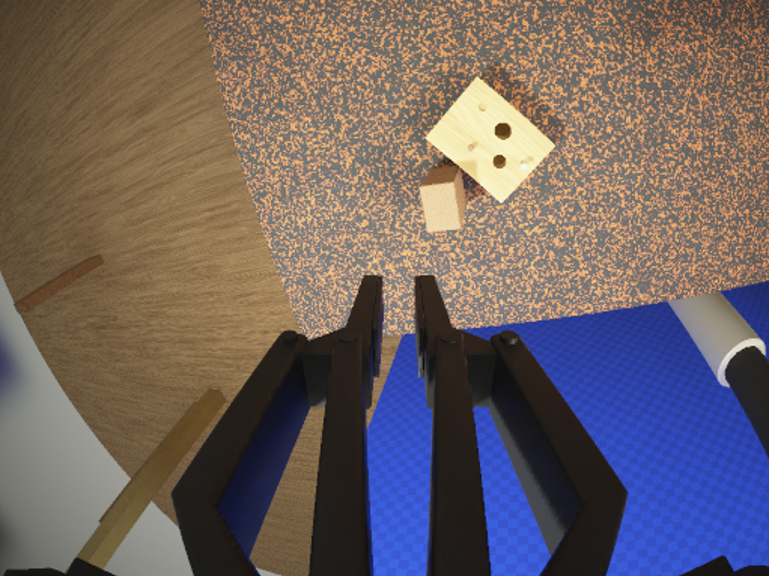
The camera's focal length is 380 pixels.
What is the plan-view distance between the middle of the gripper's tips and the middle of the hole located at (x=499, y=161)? around 4.3 centimetres
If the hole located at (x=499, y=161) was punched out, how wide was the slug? around 1.3 centimetres
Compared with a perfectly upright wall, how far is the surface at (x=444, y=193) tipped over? around 90°
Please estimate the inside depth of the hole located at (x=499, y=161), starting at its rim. around 2.2 centimetres
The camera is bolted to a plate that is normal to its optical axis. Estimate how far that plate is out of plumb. around 58°
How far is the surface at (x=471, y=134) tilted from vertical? around 90°
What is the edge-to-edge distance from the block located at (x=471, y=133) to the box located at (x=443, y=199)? around 0.5 centimetres
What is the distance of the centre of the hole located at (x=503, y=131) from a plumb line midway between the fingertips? around 5.8 centimetres
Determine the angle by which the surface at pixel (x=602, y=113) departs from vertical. around 90°
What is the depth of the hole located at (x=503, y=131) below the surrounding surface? around 2.9 centimetres
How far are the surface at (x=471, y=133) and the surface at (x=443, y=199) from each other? around 7.1 centimetres
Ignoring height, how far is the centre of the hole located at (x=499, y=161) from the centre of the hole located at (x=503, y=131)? around 2.9 centimetres
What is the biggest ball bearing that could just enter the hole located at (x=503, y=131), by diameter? around 1.6 centimetres
